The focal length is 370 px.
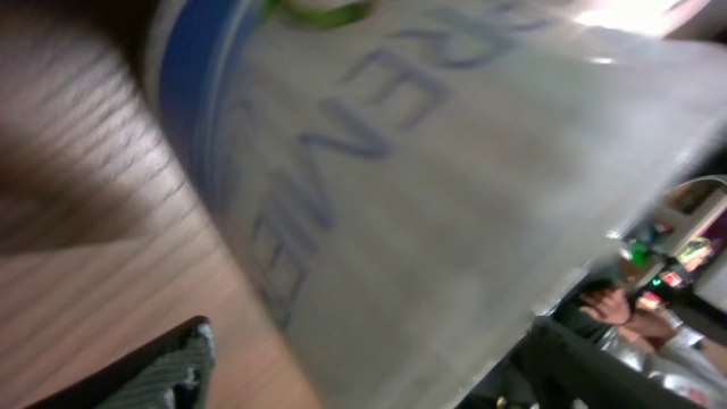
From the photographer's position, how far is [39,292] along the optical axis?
0.098m

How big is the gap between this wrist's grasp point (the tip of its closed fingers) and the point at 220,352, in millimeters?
95

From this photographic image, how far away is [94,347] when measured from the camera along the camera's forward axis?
0.391 feet

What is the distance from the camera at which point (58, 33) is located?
7.1 cm

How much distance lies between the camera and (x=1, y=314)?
0.314 ft

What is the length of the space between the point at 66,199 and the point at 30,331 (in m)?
0.045

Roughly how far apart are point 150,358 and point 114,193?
4.6cm

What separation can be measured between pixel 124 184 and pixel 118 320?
0.052m

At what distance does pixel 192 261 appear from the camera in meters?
0.122

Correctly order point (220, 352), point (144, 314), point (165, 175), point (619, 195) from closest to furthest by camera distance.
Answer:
point (619, 195)
point (165, 175)
point (144, 314)
point (220, 352)

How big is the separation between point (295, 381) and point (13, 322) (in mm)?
151

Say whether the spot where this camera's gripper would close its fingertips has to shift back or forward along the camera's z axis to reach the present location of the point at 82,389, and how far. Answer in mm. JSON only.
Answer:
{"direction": "back", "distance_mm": 36}

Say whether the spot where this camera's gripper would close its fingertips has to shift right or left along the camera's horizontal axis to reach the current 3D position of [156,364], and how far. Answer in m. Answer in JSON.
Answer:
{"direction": "left", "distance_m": 0.041}

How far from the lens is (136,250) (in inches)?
4.24

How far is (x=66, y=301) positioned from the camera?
0.104 metres

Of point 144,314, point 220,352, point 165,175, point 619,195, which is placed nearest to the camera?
point 619,195

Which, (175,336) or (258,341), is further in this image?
(258,341)

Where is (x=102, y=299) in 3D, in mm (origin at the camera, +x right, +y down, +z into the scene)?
(-80, 28, 111)

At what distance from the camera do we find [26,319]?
10.1 cm

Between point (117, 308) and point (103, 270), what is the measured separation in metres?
0.018

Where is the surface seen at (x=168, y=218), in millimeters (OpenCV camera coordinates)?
(-58, 4, 108)

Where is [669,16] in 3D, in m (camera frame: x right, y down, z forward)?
(0.185, -0.115, 0.223)

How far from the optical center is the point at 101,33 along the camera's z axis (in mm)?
74

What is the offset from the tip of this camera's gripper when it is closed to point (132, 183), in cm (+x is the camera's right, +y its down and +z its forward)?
(-6.0, -3.9, 0.0)

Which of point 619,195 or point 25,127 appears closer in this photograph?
point 619,195

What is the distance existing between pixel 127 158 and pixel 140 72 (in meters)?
0.022

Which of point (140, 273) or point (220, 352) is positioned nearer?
point (140, 273)
